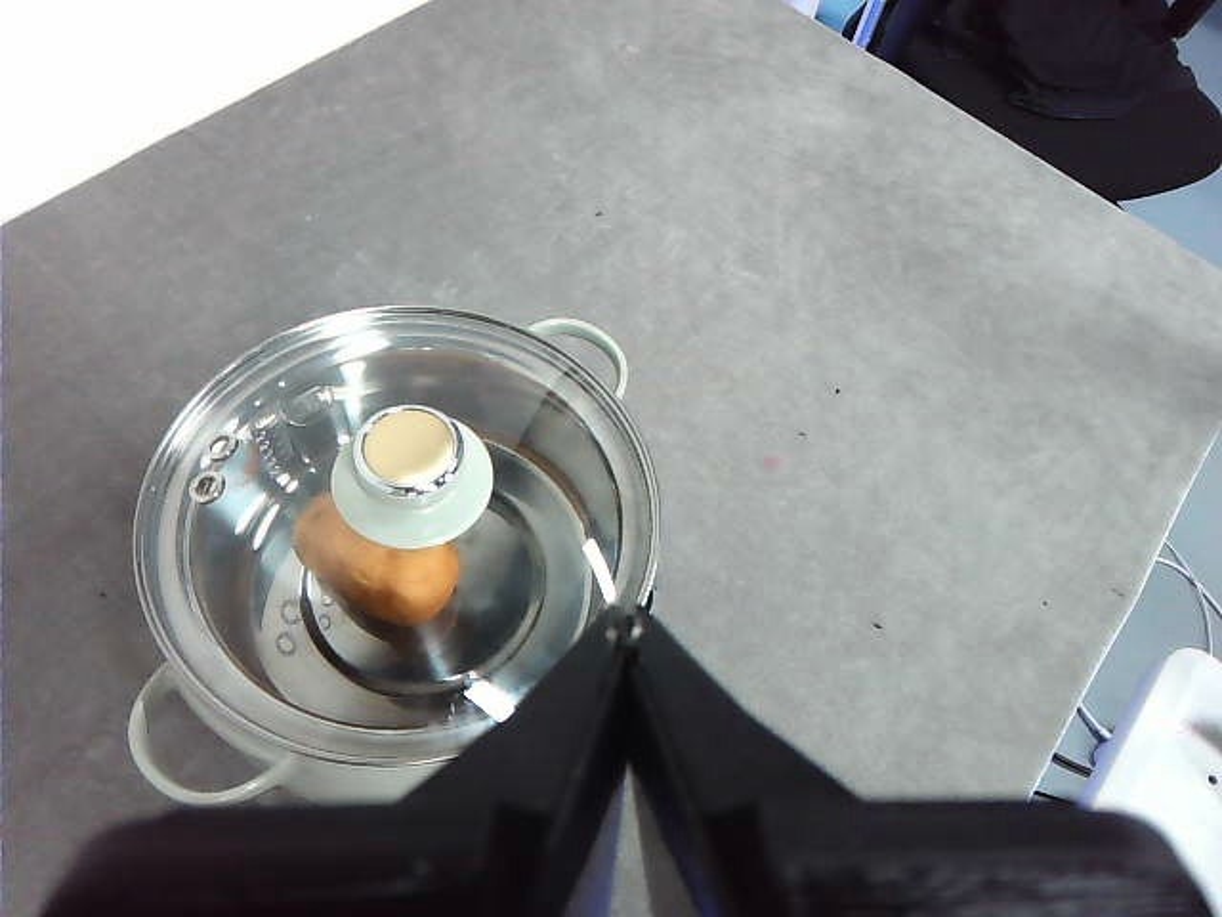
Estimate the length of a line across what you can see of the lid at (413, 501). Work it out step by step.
Actual size: about 23.9 cm
Opposite edges: (196, 686), (578, 362)
Size in pixels = sqrt((578 - 196)^2 + (686 - 362)^2) = 501 px
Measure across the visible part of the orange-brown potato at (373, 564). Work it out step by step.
Actual size: about 8.9 cm
Opposite edges: (295, 534), (452, 595)
Size in pixels = sqrt((452 - 295)^2 + (595 - 534)^2) = 168 px
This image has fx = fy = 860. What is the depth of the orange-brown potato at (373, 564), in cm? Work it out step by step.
Depth = focal length * actual size / size in pixels = 860 * 8.9 / 168 = 45.6 cm
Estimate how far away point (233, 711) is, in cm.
36.9
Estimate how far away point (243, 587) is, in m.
0.44
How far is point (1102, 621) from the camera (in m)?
0.59
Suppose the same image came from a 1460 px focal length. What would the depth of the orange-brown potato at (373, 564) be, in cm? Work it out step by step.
Depth = focal length * actual size / size in pixels = 1460 * 8.9 / 168 = 77.3 cm
